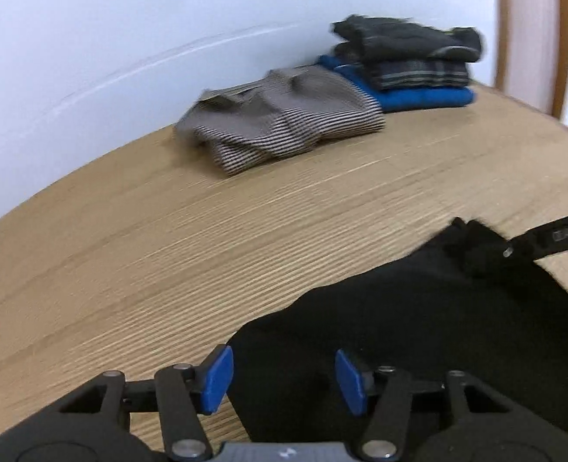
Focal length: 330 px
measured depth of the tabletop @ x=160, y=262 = 333 mm
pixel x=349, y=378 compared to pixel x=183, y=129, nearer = pixel x=349, y=378
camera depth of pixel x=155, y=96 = 568 mm
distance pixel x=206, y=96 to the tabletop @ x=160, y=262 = 330 mm
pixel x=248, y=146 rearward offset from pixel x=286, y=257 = 124 mm
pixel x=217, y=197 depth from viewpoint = 403 mm
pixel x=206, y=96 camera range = 523 mm
